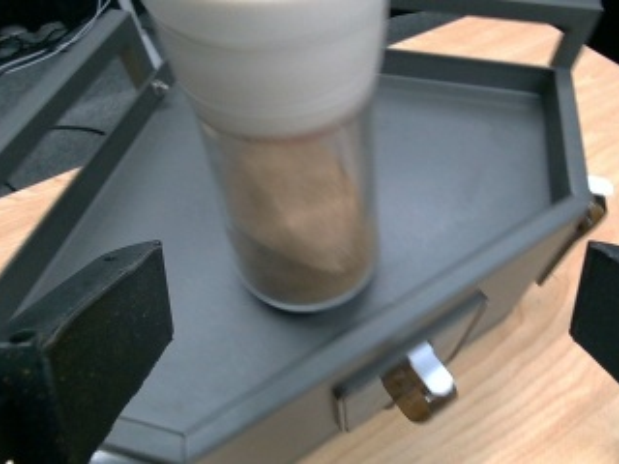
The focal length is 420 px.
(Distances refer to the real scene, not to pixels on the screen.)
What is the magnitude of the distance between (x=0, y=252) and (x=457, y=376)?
14.90 inches

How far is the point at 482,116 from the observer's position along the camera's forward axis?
299 mm

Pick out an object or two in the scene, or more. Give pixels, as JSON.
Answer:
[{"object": "jar", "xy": [294, 194]}]

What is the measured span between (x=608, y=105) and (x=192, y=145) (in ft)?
1.449

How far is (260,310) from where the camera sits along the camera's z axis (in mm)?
225

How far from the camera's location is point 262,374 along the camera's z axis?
20.4cm

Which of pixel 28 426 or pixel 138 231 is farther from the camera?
pixel 138 231

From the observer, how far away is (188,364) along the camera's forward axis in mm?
211

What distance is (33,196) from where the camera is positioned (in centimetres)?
39.5

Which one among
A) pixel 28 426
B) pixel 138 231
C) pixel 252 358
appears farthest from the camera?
pixel 138 231

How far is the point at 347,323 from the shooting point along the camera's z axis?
21.6 cm

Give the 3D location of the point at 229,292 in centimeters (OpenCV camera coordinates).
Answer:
(-4.4, 3.4, 23.3)

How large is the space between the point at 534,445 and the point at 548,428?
1.5cm

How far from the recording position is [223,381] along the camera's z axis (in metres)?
0.204

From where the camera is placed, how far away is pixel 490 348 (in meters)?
0.294

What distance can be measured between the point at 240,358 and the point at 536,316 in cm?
22.7

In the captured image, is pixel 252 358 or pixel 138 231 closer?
pixel 252 358

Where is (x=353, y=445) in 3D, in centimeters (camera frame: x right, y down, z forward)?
(2.8, 13.5, 26.2)
